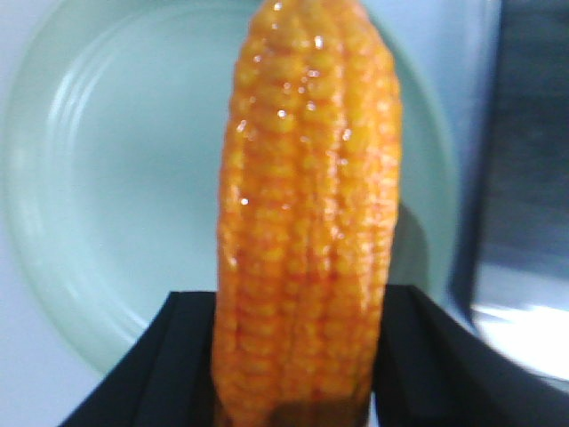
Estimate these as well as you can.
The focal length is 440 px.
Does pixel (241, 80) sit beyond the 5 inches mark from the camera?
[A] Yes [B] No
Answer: [B] No
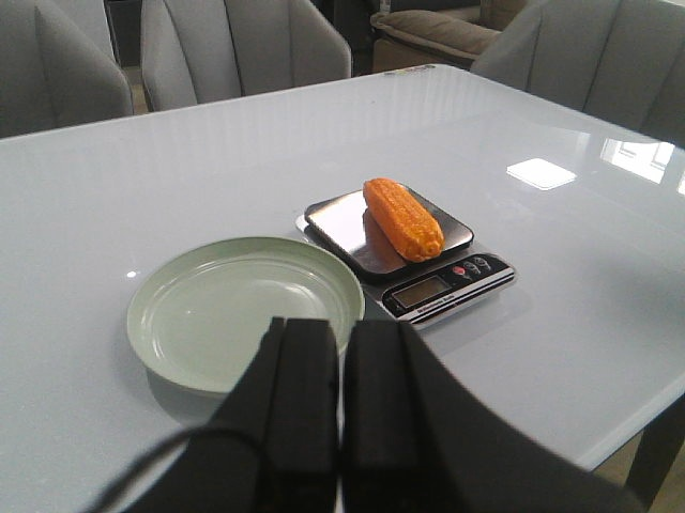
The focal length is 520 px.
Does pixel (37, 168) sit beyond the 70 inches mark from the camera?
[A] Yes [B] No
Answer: [B] No
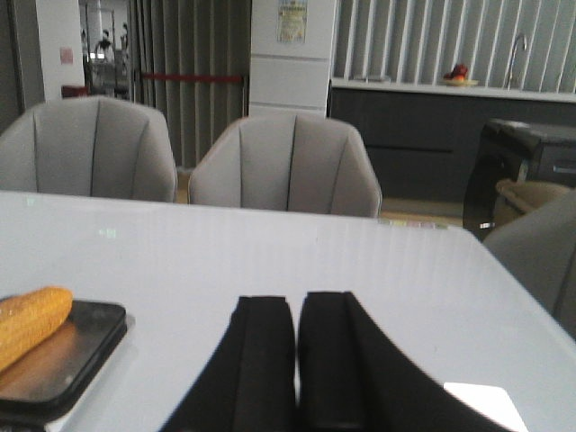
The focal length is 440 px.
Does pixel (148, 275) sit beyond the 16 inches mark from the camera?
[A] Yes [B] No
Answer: [A] Yes
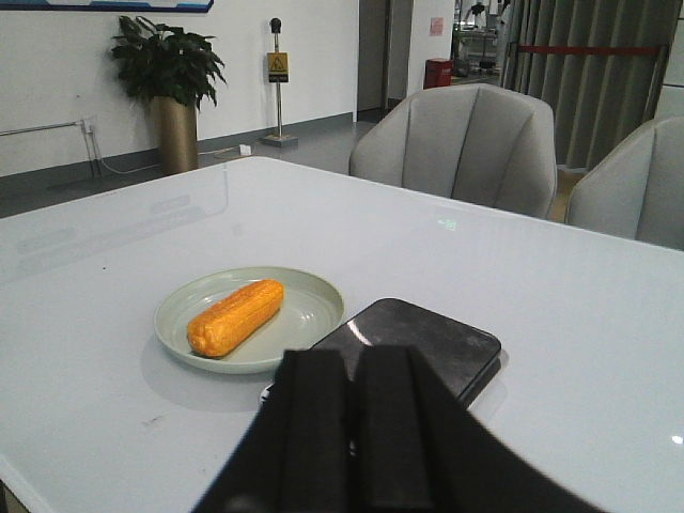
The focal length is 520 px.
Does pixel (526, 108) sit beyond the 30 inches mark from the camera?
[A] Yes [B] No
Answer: [A] Yes
